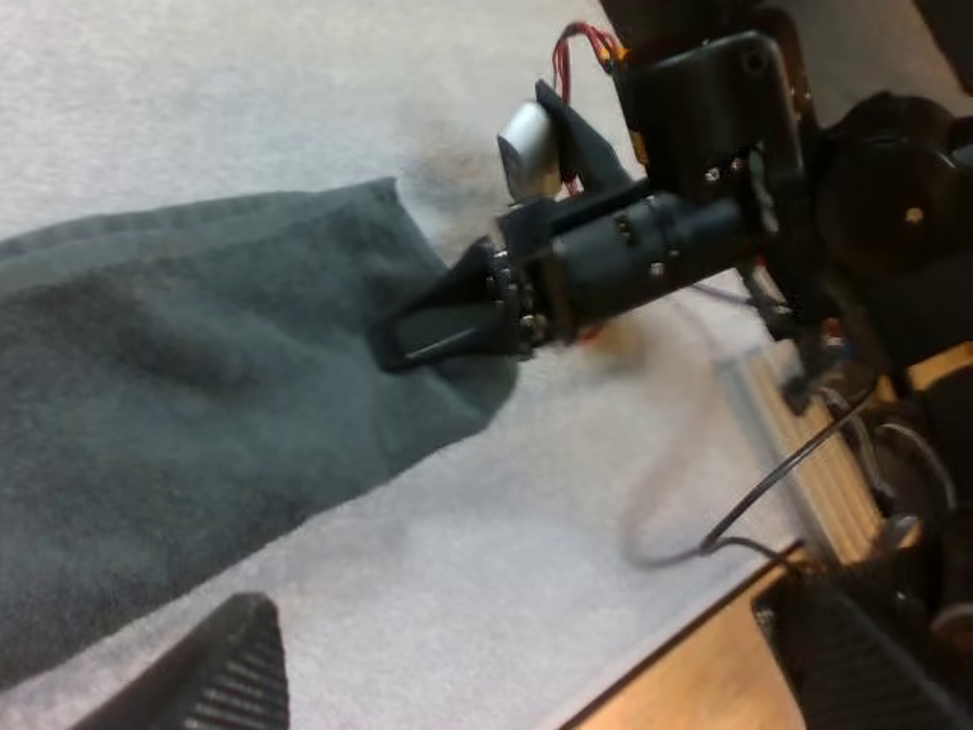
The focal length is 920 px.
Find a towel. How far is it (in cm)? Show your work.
Location: (184, 412)
Edges: (88, 219), (266, 542)
Size in the image = √((266 − 88)² + (542 − 219)²) = 369 px
True size ≈ 14.9 cm
Distance = focal length × true size / size in the image = 920 × 14.9 / 369 = 37.1 cm
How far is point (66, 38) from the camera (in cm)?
40.6
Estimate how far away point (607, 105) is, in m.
0.687
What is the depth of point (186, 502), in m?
0.357
